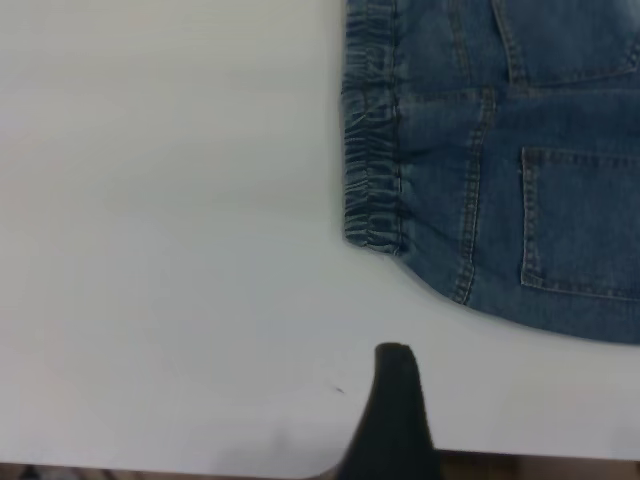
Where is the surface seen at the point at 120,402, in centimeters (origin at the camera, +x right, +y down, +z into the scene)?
(-14.5, 10.9, 43.3)

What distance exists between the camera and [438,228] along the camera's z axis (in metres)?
0.48

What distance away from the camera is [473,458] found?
433 mm

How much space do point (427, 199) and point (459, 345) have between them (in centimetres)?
11.5

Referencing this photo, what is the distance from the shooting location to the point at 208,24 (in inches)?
22.10

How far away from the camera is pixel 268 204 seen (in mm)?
499

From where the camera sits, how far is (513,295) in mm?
466

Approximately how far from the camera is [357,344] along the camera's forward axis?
45.8 centimetres

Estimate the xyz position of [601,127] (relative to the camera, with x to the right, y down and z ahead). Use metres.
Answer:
(0.222, -0.097, 0.501)

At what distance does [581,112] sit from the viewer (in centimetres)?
50.0

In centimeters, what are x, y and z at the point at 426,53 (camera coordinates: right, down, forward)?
(8.3, -16.2, 51.5)

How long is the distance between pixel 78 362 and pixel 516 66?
1.360 ft

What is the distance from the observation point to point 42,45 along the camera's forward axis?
21.35 inches

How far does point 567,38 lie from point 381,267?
25.9 cm

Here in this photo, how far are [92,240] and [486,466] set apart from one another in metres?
0.34

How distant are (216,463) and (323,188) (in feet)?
0.74

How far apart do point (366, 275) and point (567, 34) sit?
27.6 cm

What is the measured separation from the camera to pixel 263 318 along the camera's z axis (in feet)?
1.52
